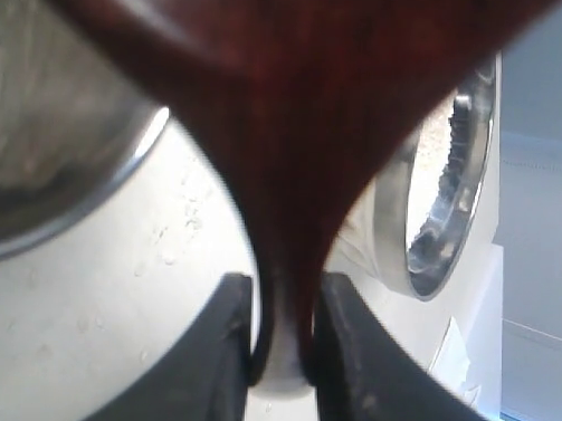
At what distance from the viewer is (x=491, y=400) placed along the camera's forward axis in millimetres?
1005

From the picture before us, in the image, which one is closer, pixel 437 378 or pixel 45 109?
pixel 45 109

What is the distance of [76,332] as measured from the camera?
0.181m

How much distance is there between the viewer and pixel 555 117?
0.949 metres

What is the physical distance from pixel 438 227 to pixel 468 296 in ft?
1.381

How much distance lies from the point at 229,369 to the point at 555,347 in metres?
1.853

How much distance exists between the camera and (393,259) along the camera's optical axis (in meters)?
0.241

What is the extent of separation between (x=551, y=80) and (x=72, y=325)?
35.68 inches

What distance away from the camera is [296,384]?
11.6 centimetres

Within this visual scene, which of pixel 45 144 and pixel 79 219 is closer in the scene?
pixel 45 144

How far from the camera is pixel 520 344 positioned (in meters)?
1.789

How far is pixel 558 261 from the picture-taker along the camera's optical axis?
51.76 inches

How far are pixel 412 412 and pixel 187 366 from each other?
0.032 metres

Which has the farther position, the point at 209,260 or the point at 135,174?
the point at 209,260

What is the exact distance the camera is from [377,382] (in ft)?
0.256

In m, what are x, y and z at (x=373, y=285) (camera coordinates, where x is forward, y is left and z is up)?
(0.409, -0.068, -0.055)

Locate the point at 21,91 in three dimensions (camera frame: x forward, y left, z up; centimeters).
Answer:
(14.0, 6.6, 3.1)

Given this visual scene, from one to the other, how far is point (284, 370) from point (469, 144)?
25.1cm

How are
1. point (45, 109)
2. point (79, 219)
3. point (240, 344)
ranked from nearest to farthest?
point (240, 344), point (45, 109), point (79, 219)

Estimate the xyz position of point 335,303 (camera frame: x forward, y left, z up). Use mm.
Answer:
(101, -10, -17)

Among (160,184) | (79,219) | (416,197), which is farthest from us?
(416,197)

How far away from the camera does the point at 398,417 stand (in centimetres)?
6.9

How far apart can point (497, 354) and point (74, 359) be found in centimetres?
93.2
